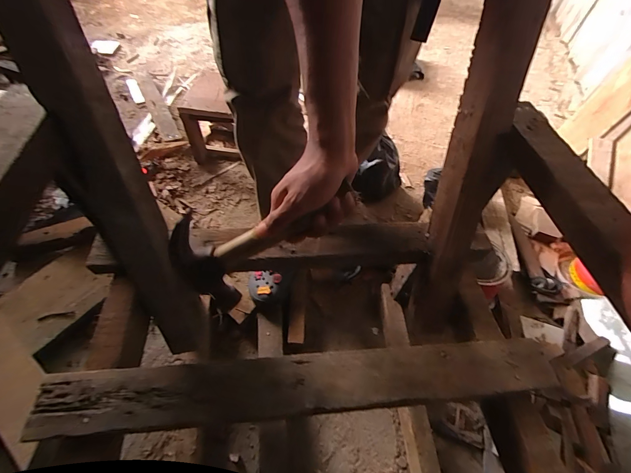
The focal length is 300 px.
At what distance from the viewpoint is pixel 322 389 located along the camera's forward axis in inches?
13.01

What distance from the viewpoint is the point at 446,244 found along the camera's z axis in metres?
0.397

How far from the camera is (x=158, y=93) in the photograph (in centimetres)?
125.5

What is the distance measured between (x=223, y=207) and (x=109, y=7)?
1.802m

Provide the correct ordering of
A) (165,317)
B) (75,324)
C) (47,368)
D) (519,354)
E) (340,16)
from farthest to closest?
(75,324) → (47,368) → (165,317) → (519,354) → (340,16)

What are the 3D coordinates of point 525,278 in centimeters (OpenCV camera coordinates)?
(56.5, 11.4, 80.4)

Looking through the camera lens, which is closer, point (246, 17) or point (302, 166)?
point (302, 166)

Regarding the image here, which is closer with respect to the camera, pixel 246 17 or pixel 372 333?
pixel 246 17

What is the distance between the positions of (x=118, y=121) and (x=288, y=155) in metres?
0.255

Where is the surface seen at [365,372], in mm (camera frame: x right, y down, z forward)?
(57, 156, 345)

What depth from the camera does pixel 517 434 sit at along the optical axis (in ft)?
1.091

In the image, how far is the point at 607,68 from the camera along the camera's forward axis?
1.392m

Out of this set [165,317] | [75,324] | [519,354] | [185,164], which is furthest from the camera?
[185,164]

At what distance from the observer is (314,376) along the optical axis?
1.113 feet

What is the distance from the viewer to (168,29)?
180.1 cm

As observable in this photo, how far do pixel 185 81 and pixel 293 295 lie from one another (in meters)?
1.217

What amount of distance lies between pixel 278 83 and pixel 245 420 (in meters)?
0.429

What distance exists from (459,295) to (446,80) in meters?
1.514

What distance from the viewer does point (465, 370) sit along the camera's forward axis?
35.4cm

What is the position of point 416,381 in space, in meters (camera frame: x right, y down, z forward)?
(0.116, 0.167, 0.344)

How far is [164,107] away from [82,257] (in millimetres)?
696

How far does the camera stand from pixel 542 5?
0.925 ft

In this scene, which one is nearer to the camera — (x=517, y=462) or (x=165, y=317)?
(x=517, y=462)
